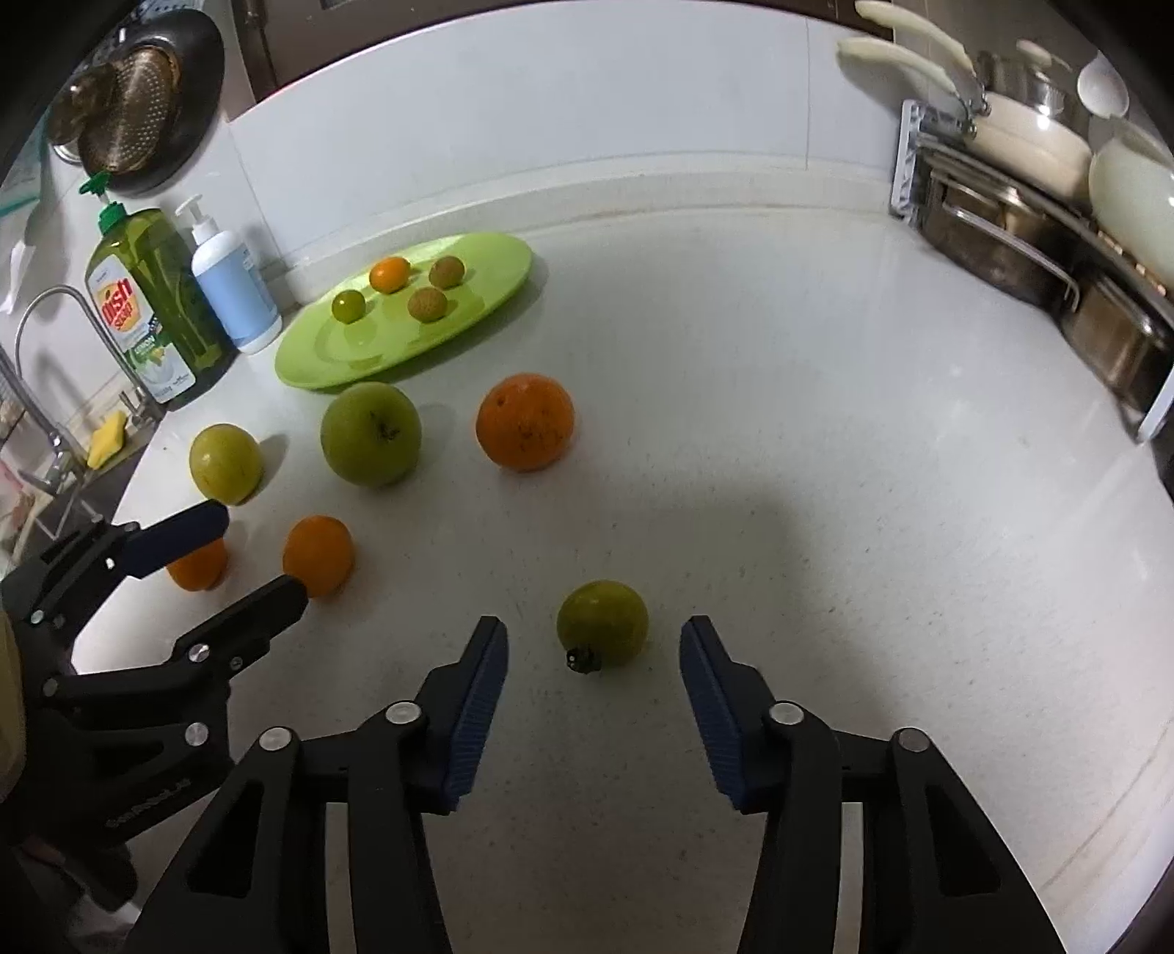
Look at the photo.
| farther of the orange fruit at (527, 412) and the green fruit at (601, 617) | the orange fruit |
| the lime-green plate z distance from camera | 29.0cm |
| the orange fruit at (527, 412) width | 4.0cm |
